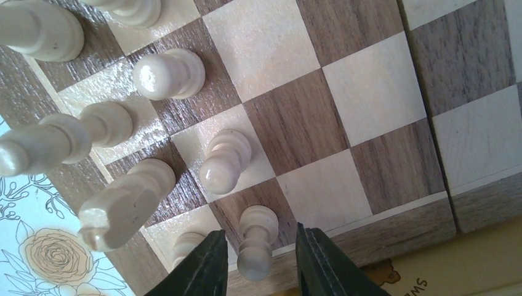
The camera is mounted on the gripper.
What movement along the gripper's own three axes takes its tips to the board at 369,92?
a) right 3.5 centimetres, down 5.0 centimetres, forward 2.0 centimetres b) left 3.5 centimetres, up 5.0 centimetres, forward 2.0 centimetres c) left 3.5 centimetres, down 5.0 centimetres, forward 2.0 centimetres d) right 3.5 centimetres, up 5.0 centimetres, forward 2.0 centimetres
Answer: d
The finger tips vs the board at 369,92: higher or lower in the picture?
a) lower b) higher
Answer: a
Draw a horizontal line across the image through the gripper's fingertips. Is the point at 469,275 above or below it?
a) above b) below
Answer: b
